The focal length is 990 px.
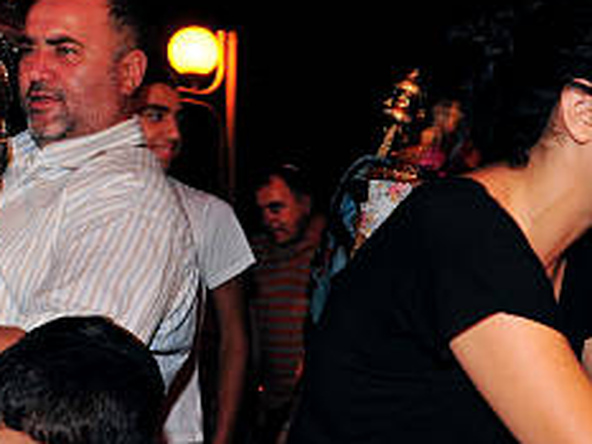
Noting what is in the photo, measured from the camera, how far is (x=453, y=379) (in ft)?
3.86

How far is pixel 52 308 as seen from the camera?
1.52 meters

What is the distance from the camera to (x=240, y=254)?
336 cm

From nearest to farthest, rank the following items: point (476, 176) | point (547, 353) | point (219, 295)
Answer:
point (547, 353) < point (476, 176) < point (219, 295)

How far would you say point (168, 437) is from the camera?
8.23 ft

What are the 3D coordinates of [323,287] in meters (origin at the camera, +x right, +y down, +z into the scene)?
(0.07, 0.17, 2.51)

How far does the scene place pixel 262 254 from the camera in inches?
186

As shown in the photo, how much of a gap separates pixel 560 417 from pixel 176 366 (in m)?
1.19

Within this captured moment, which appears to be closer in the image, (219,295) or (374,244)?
(374,244)

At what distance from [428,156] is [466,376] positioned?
132 centimetres

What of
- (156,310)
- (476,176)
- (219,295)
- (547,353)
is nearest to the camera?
(547,353)

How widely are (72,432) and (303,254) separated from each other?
3.43m

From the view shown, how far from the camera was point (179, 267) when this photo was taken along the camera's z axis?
1691 mm

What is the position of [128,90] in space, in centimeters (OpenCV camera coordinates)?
(-31, -25, 196)

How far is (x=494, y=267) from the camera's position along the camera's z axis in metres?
1.04

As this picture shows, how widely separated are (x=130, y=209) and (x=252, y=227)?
8.33m

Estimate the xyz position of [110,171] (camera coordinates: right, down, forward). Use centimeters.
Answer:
(-31, -8, 174)

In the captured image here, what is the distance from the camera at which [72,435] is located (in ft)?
3.88

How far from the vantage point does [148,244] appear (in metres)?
1.62

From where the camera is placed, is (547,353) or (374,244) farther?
(374,244)

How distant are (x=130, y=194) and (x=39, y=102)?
13.3 inches

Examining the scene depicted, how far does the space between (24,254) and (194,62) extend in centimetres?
535
